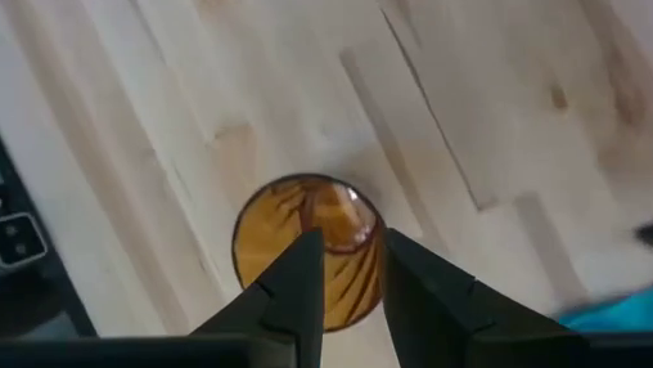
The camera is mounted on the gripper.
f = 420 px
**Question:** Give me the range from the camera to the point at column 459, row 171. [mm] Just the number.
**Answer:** 316

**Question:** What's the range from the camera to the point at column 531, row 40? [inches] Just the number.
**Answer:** 11.6

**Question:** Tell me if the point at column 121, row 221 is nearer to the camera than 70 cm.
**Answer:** yep

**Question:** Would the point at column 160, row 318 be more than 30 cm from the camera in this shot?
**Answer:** yep

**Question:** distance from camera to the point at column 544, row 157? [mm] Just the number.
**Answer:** 303

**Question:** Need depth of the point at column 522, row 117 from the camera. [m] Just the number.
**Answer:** 0.303

